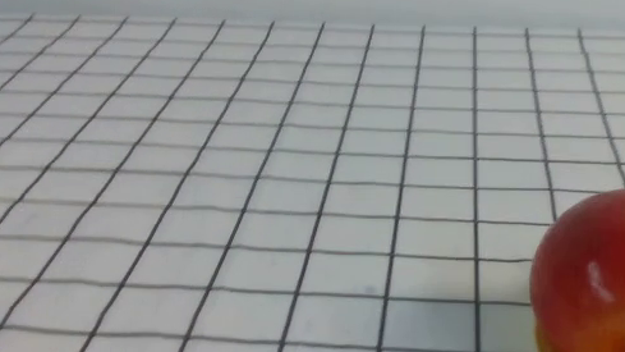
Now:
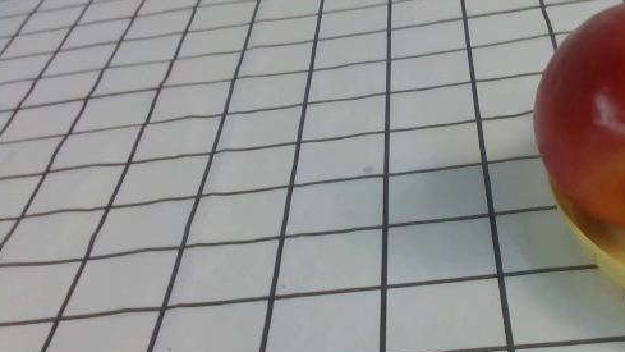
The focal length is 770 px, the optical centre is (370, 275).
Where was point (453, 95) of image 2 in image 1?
[456, 230]
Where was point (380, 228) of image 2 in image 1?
[374, 349]
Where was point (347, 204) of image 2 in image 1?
[346, 320]
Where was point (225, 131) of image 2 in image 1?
[242, 227]
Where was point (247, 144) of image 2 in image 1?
[260, 244]
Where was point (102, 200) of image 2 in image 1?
[117, 276]
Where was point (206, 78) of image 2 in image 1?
[231, 172]
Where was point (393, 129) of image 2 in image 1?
[397, 254]
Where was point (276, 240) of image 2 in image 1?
[276, 345]
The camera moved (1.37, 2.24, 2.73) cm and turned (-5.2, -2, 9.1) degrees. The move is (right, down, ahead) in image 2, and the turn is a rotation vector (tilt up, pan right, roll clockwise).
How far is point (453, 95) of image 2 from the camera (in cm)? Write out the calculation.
Same point in image 1: (456, 230)
Lens distortion: small
Without the rotation = (456, 230) rotated by (5.2, 2, -9.1) degrees = (470, 144)
Shift in y = 144 - 95 = 49 px
Pixels from centre = 144 - 275 = -131 px
Depth = (focal length * move down - pixels from centre * move ahead) / shift = (770 * 2.24 - (-131) * 2.73) / 49 = (1724.8 - (-357.63)) / 49 = 2082.43 / 49 = 42.5 cm
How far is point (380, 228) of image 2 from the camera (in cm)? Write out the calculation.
Same point in image 1: (374, 349)
Lens distortion: small
Without the rotation = (374, 349) rotated by (5.2, 2, -9.1) degrees = (407, 276)
Shift in y = 276 - 228 = 48 px
Pixels from centre = 276 - 275 = 1 px
Depth = (focal length * move down - pixels from centre * move ahead) / shift = (770 * 2.24 - 1 * 2.73) / 48 = (1724.8 - 2.73) / 48 = 1722.07 / 48 = 35.9 cm
